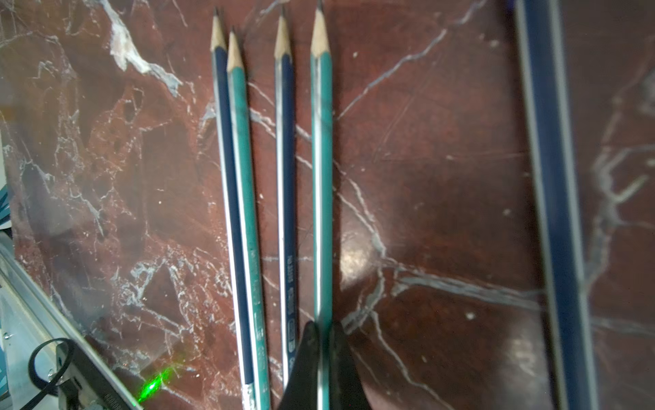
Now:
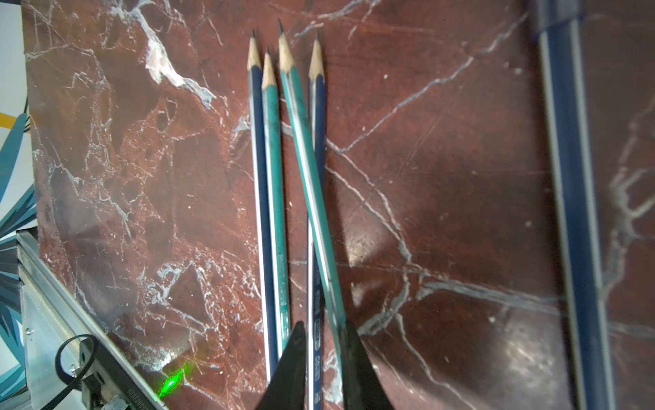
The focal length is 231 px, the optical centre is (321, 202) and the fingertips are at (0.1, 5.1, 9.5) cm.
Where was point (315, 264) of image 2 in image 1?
[286, 261]
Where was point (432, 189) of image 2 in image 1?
[405, 177]
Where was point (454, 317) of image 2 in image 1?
[431, 315]
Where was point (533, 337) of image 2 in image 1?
[512, 334]
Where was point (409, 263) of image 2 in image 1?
[384, 257]
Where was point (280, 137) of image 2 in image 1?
[249, 124]
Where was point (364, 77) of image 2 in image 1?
[333, 55]
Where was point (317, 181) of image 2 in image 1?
[287, 171]
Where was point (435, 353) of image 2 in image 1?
[412, 353]
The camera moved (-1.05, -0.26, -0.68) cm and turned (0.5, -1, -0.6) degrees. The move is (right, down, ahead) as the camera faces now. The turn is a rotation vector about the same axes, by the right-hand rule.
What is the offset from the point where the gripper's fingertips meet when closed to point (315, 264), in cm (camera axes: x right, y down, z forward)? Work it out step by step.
Match in image 1: (286, 261)
Lens distortion: small
Without the rotation = (286, 261) rotated by (-0.5, 1, 0.6) degrees = (289, 263)
Disparity in x = 289 − 315 = -26 px
Pixels from centre = 289 − 321 = -32 px
Depth = (focal length × move right − pixels from centre × move ahead) ÷ disparity = (231 × (-1.05) − (-32) × (-0.68)) ÷ (-26) = (-242.55 − 21.76) ÷ (-26) = -264.31 ÷ (-26) = 10.2 cm
Right of the camera = (x − centre x) × depth ÷ focal length = (315 − 321) × 10.2 ÷ 231 = -0.3 cm
Down from the camera = (y − centre y) × depth ÷ focal length = (264 − 202) × 10.2 ÷ 231 = 2.7 cm
From the fingertips = (right, down, depth) − fingertips = (-0.3, 2.7, 10.2) − (0.1, 5.1, 9.5) = (-0.4, -2.4, 0.7) cm
Would closing now pinch that exact spot? no
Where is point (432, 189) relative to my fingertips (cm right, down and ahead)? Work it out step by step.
Match in image 1: (405, 177)
Lens distortion: small
Without the rotation = (405, 177) rotated by (-0.5, 1, 0.6) degrees = (410, 180)
Disparity in x = 410 − 432 = -22 px
Pixels from centre = 410 − 321 = 89 px
Depth = (focal length × move right − pixels from centre × move ahead) ÷ disparity = (231 × (-1.05) − 89 × (-0.68)) ÷ (-22) = (-242.55 − (-60.52)) ÷ (-22) = -182.03 ÷ (-22) = 8.3 cm
Right of the camera = (x − centre x) × depth ÷ focal length = (432 − 321) × 8.3 ÷ 231 = 4.0 cm
Down from the camera = (y − centre y) × depth ÷ focal length = (189 − 202) × 8.3 ÷ 231 = -0.5 cm
From the fingertips = (right, down, depth) − fingertips = (4.0, -0.5, 8.3) − (0.1, 5.1, 9.5) = (3.9, -5.6, -1.2) cm
Would closing now pinch that exact spot? no
